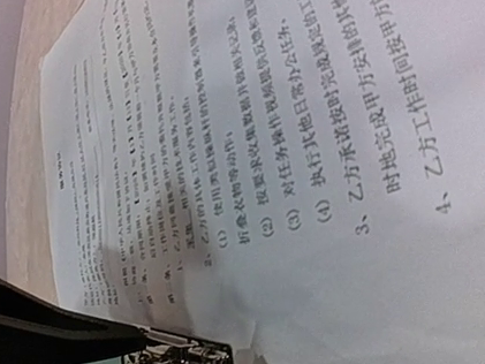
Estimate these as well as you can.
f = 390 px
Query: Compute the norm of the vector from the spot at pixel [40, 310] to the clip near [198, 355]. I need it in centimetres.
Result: 6.7
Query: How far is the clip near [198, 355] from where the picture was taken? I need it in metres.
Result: 0.122
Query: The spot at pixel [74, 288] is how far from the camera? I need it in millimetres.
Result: 226
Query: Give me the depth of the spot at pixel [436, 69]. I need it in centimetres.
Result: 7.1
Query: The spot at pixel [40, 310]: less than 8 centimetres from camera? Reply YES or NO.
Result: NO
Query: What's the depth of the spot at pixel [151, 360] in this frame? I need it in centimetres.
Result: 14.0
